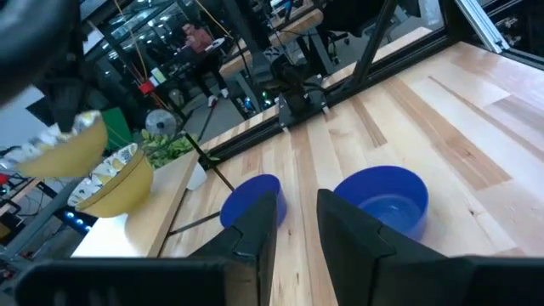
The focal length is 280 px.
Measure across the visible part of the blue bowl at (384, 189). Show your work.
Actual size: about 9.3 cm
Edges: (356, 172), (425, 213)
Size in the image = sqrt((425 - 356)^2 + (213 - 172)^2) = 80 px
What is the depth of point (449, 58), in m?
0.543
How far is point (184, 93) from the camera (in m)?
4.141
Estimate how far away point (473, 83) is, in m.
0.449
